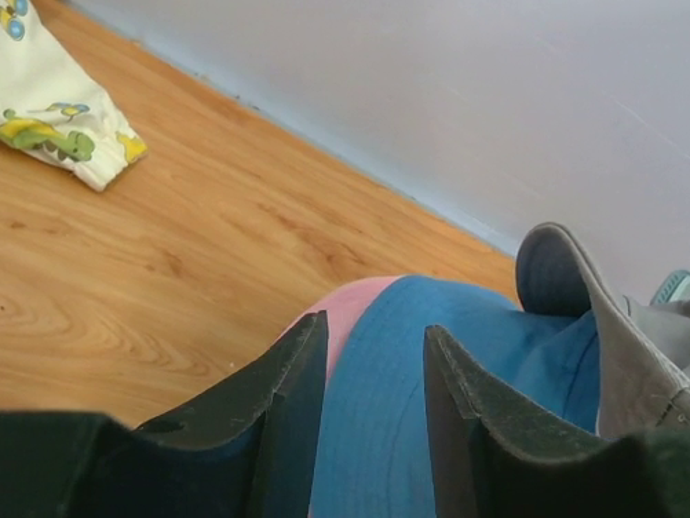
Question: what is the distance from camera to the pink brim located at (342, 303) minus the distance to the blue hat located at (507, 345)
a: 112 mm
b: 73 mm
Answer: b

Question: In this photo, does the spot at (174, 39) lie less than 300 mm from the point the shot was taken from?
a: Yes
b: No
Answer: b

Question: Find out if the spot at (307, 6) is farther than 400 mm from the camera
a: No
b: Yes
Answer: b

Question: Estimate, in the real 3D scene, the distance from the blue hat located at (507, 345) to the pink brim located at (342, 303).
a: 12 mm
b: 106 mm
c: 51 mm
d: 24 mm
Answer: b

Question: Tell me the distance between the spot at (266, 61) and the spot at (258, 141).
a: 93 mm
b: 171 mm
Answer: a

